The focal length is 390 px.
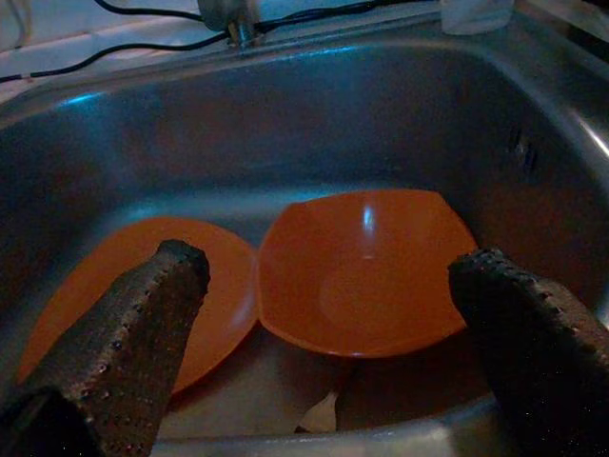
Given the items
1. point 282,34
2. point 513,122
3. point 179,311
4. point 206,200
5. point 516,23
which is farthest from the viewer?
point 206,200

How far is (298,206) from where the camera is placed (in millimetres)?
384

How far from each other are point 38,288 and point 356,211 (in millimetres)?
332

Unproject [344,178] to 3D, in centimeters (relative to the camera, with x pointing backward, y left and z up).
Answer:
(-42.1, -4.2, 4.9)

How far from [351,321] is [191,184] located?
256 millimetres

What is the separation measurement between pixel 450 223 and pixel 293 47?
223mm

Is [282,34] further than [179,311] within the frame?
Yes

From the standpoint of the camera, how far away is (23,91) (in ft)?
1.418

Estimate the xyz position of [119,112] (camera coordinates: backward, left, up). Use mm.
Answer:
(-412, 203, 120)

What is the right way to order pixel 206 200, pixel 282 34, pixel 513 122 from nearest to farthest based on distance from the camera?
pixel 513 122
pixel 282 34
pixel 206 200

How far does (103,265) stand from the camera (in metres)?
0.411

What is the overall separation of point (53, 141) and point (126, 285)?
0.417 meters

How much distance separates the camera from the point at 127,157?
0.437 meters

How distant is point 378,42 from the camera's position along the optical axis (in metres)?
0.339

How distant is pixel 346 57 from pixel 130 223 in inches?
12.25

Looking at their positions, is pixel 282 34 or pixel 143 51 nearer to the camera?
pixel 282 34

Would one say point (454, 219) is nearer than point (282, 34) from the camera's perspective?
Yes

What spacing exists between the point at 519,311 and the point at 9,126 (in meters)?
0.467

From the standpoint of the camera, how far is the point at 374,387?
28.5cm

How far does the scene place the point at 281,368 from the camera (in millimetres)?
313

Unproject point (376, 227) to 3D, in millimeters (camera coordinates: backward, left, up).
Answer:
(-363, -66, -3)

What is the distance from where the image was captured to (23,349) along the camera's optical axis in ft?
1.151

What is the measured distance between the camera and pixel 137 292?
0.067 meters
